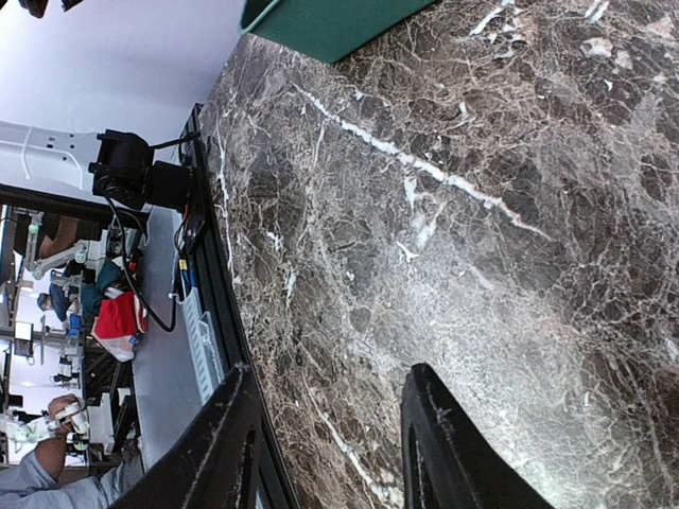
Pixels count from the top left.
Checking the spot at (144, 28) against the spot at (104, 306), the farther from the camera turns out to be the spot at (104, 306).
From the viewpoint of this photo, the spot at (357, 32) is 23.6 cm away.
The distance separating the spot at (74, 150) and the spot at (27, 313) is roughly 346.9 cm.
In this image, the depth of the spot at (74, 150) is roughly 35.2 cm.
The camera sees the spot at (273, 322) at a depth of 29.0 cm.
From the lens, the spot at (27, 313) is about 260.1 cm away.
The distance from the spot at (144, 28) to the spot at (482, 333) is 62.5 cm.
The range from the camera to the spot at (482, 333) is 15.6 cm.
